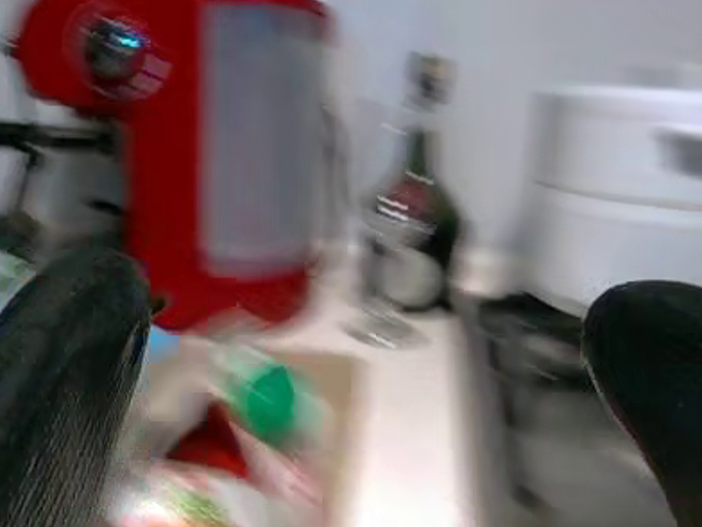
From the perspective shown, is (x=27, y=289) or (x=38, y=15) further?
(x=38, y=15)

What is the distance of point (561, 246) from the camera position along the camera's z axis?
21.34 inches

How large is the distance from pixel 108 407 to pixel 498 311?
566 millimetres

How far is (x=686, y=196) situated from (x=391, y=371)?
0.235 m

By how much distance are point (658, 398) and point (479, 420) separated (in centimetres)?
35.6

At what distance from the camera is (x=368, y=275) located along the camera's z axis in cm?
64.2

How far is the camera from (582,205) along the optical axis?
526mm

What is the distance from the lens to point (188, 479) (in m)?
0.245

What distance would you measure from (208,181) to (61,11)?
0.166 m

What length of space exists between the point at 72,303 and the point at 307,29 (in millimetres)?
533

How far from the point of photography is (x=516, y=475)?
363 millimetres

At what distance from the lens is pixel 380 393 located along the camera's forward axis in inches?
19.30

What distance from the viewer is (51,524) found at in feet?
0.225

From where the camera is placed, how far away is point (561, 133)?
0.547m

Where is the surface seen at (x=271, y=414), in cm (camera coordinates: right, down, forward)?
(-2.8, 5.2, 24.9)

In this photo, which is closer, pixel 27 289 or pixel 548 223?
pixel 27 289

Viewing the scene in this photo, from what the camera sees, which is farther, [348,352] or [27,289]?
[348,352]

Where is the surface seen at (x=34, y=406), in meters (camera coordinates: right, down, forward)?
(-0.028, 0.013, 0.063)

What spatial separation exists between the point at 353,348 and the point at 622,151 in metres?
0.244

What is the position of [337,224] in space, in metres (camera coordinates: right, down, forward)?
(-0.015, -0.040, 0.745)

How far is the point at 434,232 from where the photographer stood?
0.618 metres
